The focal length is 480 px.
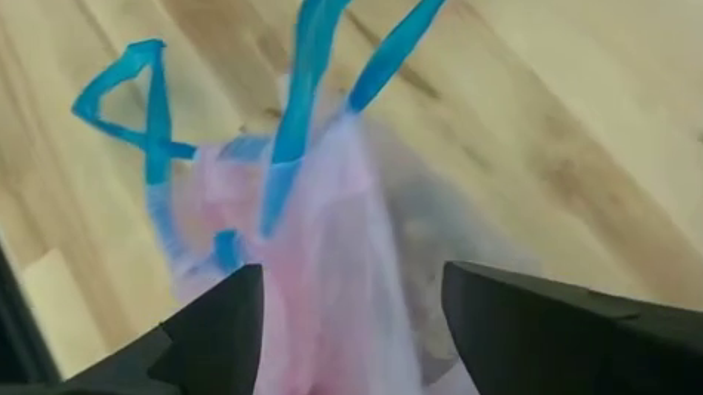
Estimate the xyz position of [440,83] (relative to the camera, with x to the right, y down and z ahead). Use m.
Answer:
(0.057, -0.075, 0.321)

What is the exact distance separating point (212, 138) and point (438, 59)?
0.161 meters

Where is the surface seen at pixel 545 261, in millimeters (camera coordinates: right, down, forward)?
(113, 37, 293)

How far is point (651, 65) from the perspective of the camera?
314mm

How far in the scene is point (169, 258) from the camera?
0.219 metres

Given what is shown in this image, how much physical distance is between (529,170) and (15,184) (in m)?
0.351

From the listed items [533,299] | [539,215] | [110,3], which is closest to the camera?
[533,299]

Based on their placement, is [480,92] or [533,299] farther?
[480,92]

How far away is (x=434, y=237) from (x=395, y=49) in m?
0.130

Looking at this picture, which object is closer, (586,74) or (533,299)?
(533,299)

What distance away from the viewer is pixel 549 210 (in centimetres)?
29.9

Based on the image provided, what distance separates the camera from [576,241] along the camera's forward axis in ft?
0.966

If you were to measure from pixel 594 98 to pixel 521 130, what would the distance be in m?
0.049

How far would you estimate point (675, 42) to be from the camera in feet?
1.039

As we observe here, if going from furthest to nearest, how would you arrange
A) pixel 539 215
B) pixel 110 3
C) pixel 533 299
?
pixel 110 3 > pixel 539 215 > pixel 533 299

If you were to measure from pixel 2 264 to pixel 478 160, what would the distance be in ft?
1.077

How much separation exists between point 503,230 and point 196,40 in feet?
0.813

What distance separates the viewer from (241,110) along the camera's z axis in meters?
0.326

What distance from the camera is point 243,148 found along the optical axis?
234mm

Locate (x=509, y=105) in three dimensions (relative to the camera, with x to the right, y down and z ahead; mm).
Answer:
(99, -58, 315)

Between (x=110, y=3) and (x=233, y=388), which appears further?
(x=110, y=3)

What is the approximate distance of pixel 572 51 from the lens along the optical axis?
0.320 meters

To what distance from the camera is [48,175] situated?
323 millimetres
